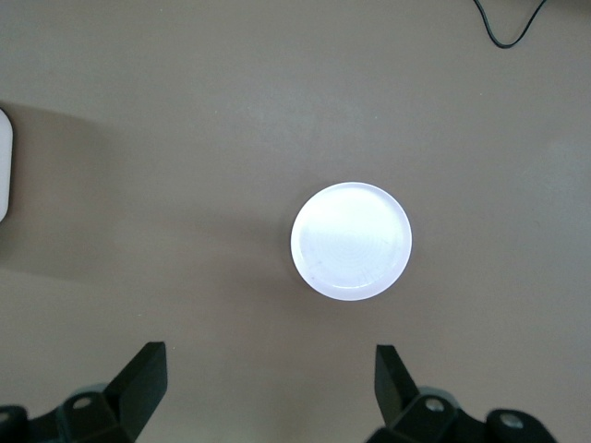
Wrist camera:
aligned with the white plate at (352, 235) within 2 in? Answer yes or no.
no

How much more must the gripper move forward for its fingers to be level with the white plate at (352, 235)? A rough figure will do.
15 in

